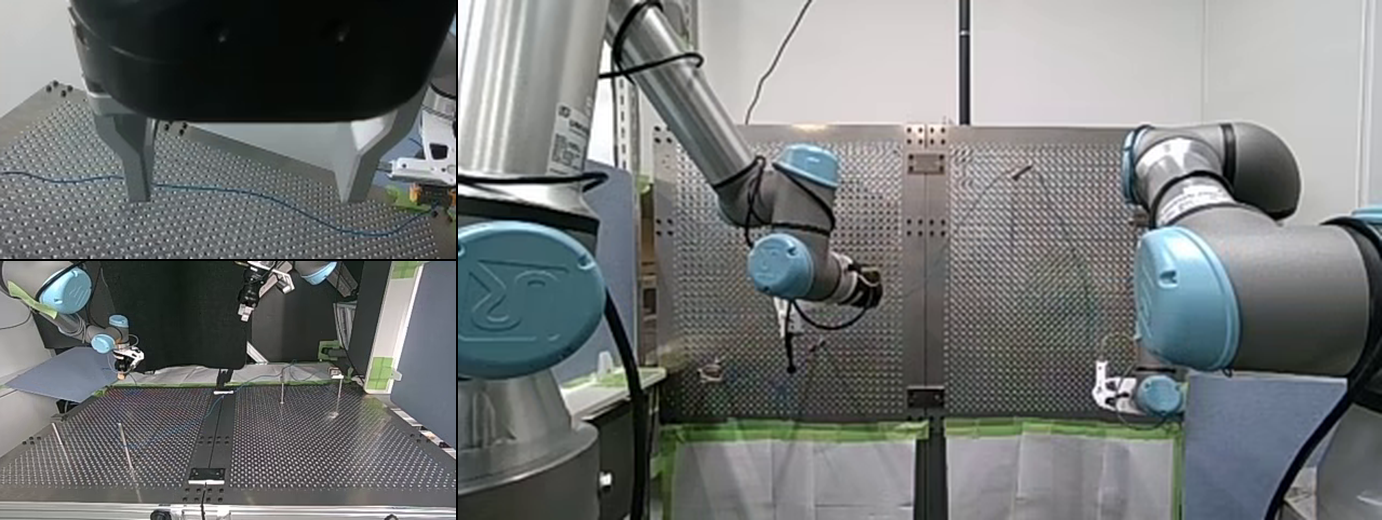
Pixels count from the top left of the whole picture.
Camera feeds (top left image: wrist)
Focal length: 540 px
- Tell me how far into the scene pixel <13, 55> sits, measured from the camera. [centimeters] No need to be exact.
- 158 centimeters
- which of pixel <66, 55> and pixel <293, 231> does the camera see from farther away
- pixel <66, 55>
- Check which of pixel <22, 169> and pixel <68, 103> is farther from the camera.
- pixel <68, 103>
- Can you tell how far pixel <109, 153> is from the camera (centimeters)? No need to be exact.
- 90 centimeters
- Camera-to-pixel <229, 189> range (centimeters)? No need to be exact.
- 91 centimeters
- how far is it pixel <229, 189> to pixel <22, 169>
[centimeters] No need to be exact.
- 33 centimeters
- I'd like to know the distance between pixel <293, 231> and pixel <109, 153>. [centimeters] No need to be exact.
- 33 centimeters
